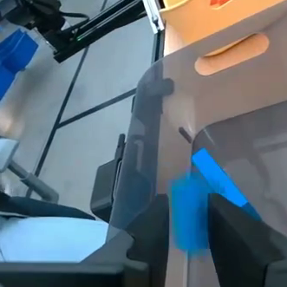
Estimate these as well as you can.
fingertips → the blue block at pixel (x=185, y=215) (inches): 0.5
